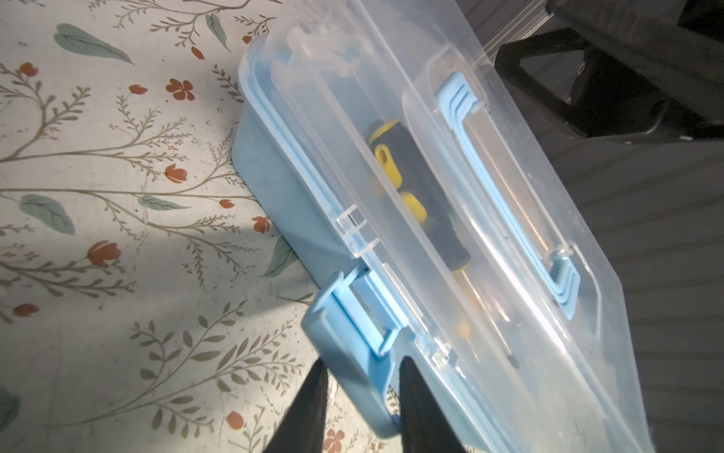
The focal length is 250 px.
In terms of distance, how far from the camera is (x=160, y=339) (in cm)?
12.7

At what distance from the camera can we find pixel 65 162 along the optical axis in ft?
0.418

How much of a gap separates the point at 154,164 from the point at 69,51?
72 millimetres

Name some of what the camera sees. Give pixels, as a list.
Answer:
- screwdriver [415, 173]

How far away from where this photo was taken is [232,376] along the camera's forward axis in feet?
0.457

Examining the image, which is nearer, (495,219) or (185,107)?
(495,219)

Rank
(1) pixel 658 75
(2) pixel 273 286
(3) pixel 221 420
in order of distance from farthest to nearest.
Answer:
(2) pixel 273 286 → (3) pixel 221 420 → (1) pixel 658 75

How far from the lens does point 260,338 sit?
153 millimetres

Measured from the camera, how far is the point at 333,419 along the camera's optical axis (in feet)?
0.533

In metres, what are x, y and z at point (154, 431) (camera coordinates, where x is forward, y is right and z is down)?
(0.116, -0.095, 0.088)

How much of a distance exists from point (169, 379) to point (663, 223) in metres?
0.715

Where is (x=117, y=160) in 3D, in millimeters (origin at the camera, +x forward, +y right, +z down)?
(140, -135, -34)

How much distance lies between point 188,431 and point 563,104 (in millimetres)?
275

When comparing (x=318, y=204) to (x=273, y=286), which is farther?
(x=273, y=286)

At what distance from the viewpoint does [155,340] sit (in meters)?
0.126

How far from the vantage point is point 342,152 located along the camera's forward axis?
106mm

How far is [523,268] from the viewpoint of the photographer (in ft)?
0.329
